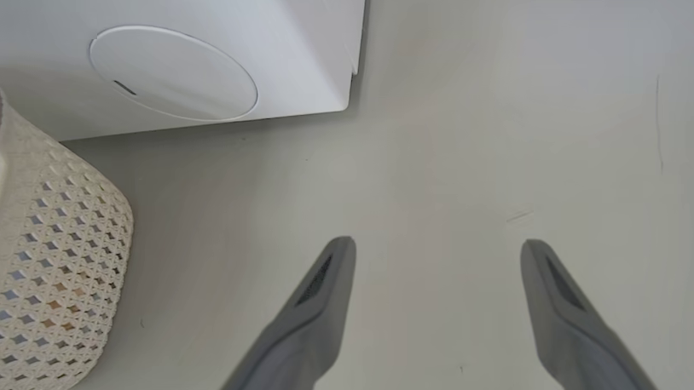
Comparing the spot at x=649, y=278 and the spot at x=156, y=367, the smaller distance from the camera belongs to the spot at x=649, y=278.
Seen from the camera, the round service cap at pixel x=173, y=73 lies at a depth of 31.9 centimetres.
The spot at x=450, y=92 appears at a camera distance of 34.3 centimetres.
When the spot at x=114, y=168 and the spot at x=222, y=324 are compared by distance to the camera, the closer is the spot at x=222, y=324.
